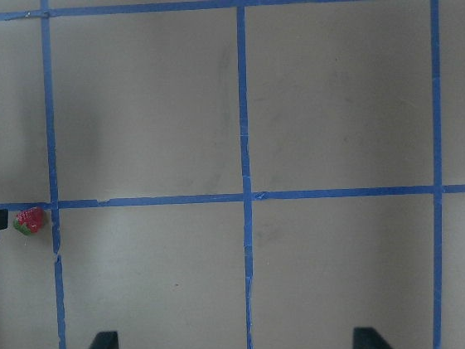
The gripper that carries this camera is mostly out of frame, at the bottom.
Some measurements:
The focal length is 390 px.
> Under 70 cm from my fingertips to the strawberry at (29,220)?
yes
